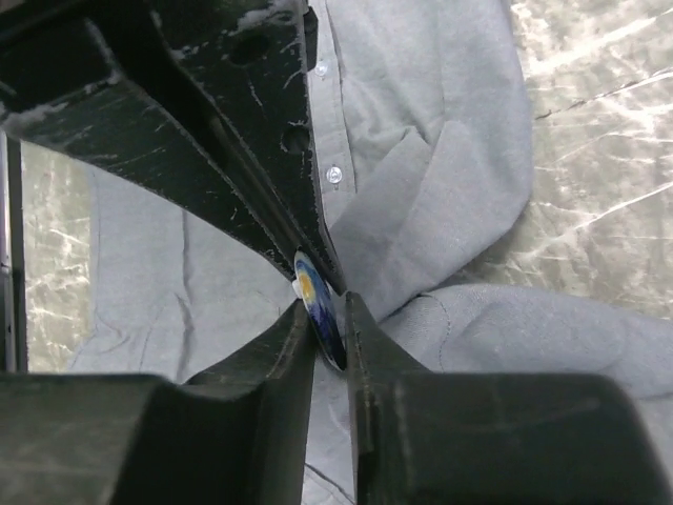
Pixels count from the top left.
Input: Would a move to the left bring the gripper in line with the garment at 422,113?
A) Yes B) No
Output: B
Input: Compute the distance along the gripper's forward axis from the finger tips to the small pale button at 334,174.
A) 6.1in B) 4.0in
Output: A
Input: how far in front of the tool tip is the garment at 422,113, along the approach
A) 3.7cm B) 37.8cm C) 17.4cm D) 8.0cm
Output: C
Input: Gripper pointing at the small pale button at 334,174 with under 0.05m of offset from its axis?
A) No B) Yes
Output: A
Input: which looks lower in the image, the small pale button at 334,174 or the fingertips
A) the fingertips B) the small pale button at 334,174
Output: A
